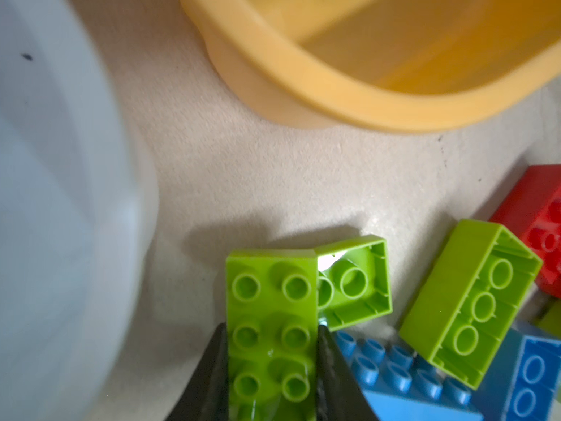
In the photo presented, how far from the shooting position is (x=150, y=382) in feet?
0.335

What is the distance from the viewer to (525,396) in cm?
12.4

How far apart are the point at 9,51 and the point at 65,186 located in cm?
4.3

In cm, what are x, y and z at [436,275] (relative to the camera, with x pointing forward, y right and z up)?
(12.1, 7.6, -2.9)

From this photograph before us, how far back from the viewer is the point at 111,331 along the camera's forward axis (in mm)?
35

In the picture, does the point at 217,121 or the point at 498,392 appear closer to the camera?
the point at 217,121

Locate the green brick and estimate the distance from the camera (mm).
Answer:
[269, 292], 82 mm

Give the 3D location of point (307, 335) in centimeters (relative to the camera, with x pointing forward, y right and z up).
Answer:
(8.0, 0.9, -3.8)

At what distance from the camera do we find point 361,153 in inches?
4.43

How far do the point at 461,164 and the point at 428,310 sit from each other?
0.071 metres

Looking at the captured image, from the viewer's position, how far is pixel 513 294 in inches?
4.54

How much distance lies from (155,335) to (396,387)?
98 millimetres

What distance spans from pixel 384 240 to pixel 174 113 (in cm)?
9.6

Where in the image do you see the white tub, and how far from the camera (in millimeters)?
[18, 180], 82 millimeters

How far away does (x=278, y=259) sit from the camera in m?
0.081

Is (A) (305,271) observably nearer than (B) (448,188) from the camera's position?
Yes

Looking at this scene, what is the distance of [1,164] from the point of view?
0.262 ft

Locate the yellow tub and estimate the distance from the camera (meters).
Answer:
[318,86], 0.037 meters

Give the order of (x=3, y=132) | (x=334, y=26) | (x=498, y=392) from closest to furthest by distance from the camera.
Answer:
(x=3, y=132)
(x=334, y=26)
(x=498, y=392)

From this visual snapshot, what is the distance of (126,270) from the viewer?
0.114 feet
